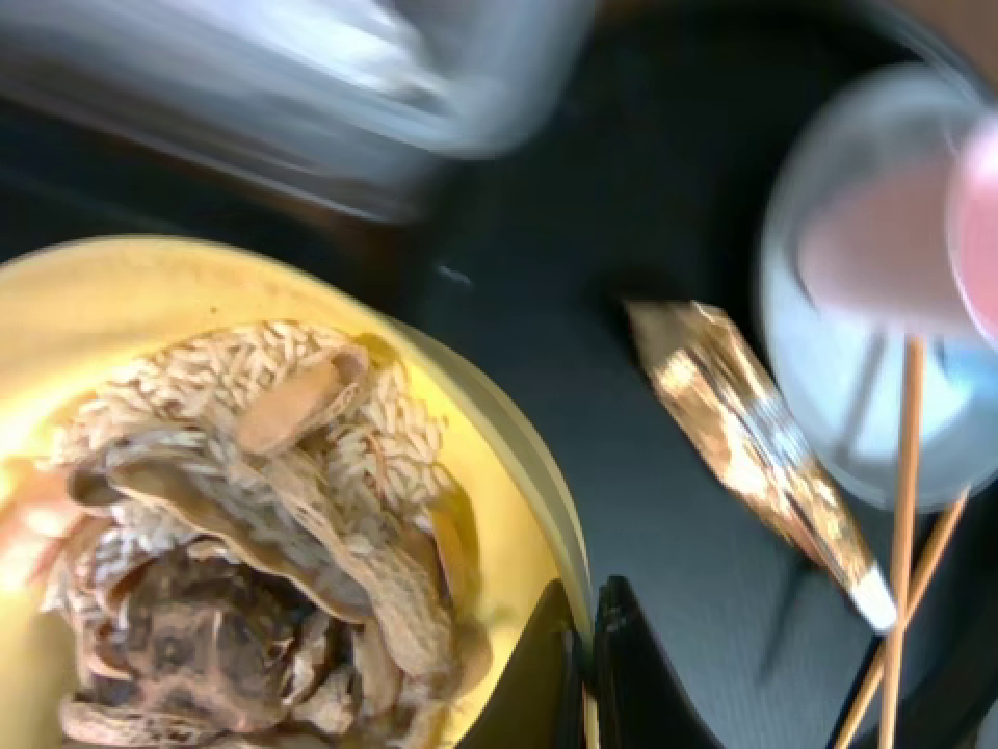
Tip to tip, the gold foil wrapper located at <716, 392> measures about 139 millimetres.
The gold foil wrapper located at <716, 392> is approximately 37 millimetres in width.
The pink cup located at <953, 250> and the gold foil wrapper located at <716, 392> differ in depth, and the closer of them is the pink cup.
